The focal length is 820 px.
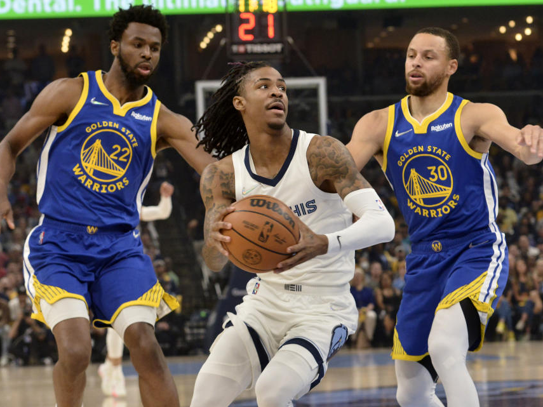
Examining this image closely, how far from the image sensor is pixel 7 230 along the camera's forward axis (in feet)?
53.6

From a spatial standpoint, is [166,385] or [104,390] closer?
[166,385]

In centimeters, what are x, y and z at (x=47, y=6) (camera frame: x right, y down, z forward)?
(-390, -345, 1425)

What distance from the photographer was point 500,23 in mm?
21540

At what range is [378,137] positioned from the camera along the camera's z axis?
4.62 m

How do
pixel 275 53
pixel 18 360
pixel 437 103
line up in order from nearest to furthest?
1. pixel 437 103
2. pixel 275 53
3. pixel 18 360

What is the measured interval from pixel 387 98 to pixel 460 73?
6.90ft

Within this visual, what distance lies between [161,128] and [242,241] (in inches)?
56.2

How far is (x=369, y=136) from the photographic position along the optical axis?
4.61 meters

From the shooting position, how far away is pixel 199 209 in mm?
17599

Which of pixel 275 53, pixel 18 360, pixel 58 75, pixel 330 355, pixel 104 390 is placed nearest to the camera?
pixel 330 355

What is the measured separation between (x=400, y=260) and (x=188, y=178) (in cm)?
639

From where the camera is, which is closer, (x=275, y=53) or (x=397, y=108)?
(x=397, y=108)

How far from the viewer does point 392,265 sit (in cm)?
1376

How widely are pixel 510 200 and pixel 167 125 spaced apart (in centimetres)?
1295

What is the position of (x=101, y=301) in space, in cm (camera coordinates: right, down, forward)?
(-90, 52, 433)

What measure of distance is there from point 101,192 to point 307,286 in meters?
1.31

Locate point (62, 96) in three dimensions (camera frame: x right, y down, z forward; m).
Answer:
(-1.16, -0.59, 4.53)

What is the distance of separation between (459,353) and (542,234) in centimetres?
1162

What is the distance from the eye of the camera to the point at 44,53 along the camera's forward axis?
65.4 ft

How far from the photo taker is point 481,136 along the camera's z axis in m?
4.44

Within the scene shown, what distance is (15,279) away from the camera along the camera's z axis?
1322cm

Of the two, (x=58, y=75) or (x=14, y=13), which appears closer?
(x=14, y=13)
